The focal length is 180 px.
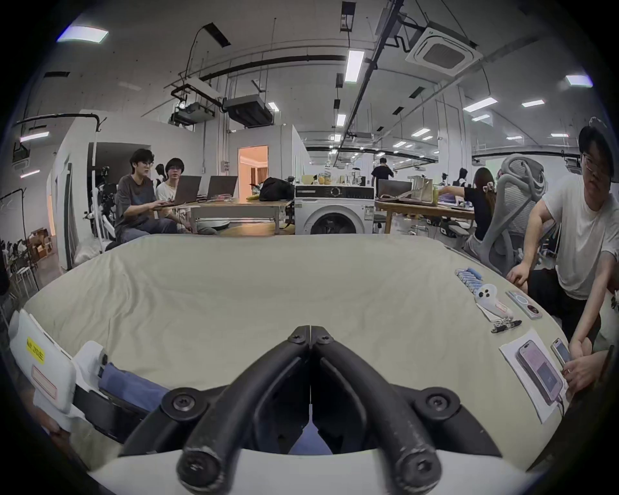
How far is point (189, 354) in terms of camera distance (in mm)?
229

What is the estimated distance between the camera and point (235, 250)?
73.9 centimetres

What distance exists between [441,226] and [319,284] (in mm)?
4272

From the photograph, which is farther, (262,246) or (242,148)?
(242,148)

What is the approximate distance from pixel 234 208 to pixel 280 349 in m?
1.221

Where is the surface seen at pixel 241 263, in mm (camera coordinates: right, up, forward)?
(-234, -53, 606)

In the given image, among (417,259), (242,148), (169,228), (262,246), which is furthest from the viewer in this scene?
(242,148)

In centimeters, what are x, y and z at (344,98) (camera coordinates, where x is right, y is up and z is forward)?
(142.1, 612.6, 580.8)

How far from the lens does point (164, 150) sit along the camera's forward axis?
3520mm

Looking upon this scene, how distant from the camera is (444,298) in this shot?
378mm

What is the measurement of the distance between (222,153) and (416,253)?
650.0cm

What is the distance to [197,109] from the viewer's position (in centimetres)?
355.1

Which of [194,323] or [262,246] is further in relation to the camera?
[262,246]

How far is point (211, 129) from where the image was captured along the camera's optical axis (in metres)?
4.683

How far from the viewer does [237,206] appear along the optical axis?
1.121 m

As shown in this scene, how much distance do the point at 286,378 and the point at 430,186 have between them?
1.552 m

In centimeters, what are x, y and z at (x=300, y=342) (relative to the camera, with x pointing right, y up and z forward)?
(-0.5, -4.8, 8.5)

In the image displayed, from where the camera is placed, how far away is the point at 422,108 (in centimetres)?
473.7

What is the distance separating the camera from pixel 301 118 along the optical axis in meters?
6.544

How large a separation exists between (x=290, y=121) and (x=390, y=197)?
747.0 cm

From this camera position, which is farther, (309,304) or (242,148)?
(242,148)

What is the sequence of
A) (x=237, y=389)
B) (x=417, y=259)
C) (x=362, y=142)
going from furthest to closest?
(x=362, y=142), (x=417, y=259), (x=237, y=389)

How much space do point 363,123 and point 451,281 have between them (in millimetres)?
8668
